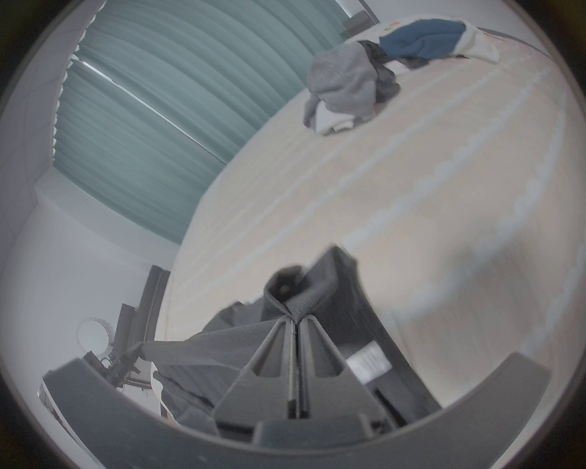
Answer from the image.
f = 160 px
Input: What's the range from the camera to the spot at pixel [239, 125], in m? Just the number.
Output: 1.157
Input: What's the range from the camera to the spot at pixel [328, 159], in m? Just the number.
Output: 0.234
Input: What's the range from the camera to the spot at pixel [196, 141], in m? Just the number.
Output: 1.183
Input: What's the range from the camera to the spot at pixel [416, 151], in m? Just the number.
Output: 0.134
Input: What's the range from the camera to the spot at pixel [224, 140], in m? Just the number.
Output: 1.226
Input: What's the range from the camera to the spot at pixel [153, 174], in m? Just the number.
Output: 1.300
